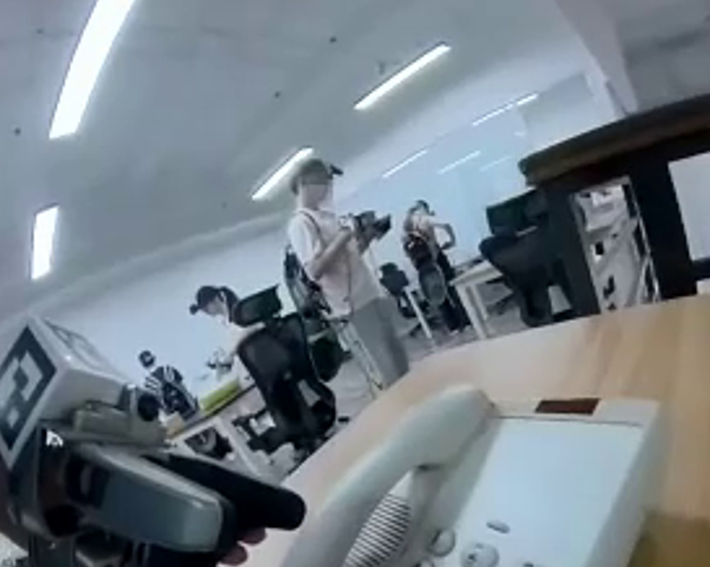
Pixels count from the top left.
[INFO] telephone position in the image: [487, 550]
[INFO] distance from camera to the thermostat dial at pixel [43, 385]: no thermostat dial in this image
